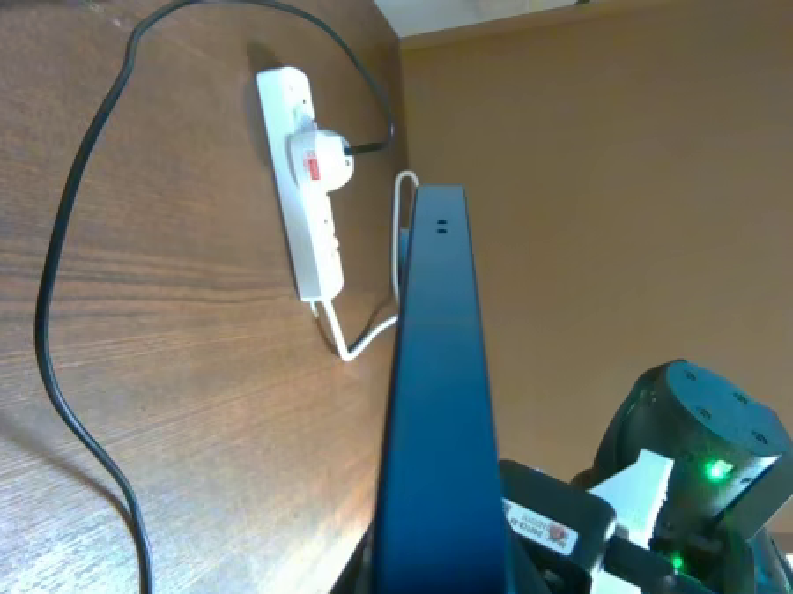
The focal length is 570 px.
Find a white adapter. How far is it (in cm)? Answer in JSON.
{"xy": [312, 164], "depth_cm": 47.9}
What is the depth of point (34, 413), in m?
0.265
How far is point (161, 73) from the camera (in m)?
0.366
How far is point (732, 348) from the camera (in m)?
0.854
